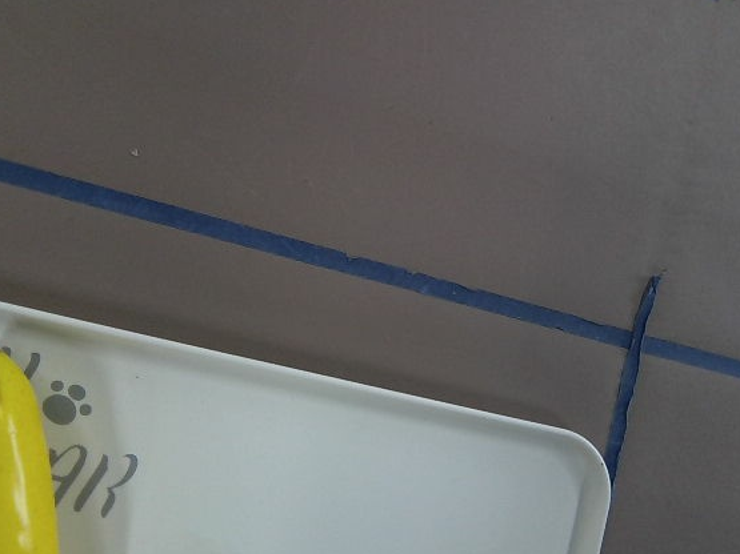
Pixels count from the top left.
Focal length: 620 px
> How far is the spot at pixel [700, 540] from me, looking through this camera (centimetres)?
34.2 centimetres
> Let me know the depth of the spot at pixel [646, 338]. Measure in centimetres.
34.0 centimetres
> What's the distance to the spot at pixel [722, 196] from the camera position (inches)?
13.9 inches
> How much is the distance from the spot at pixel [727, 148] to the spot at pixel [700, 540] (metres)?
0.226 metres
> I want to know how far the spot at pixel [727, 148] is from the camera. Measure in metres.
0.354 metres
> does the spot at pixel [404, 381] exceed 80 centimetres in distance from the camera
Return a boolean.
false
